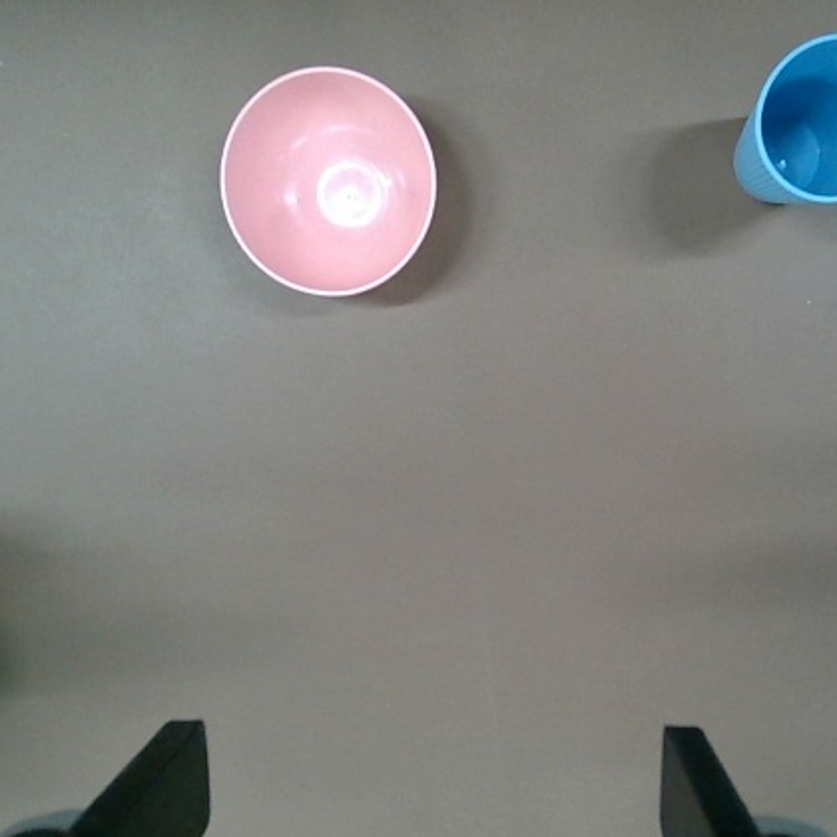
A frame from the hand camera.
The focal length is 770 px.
Estimate the straight-line distance from the gripper tips to the pink bowl near (329, 182). Report lengths in cm. Roughly is fine.
44
